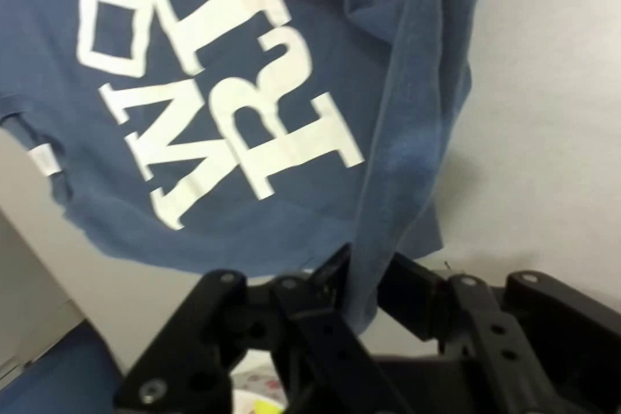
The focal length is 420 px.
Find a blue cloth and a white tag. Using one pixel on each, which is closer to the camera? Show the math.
Blue cloth: pixel (243, 119), depth ≈ 37.4 cm
White tag: pixel (41, 153), depth ≈ 46.5 cm
Compare the depths: 37.4 < 46.5
Closer: blue cloth
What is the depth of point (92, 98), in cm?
42.6
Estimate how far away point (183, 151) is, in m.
0.410
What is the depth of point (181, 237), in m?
0.438
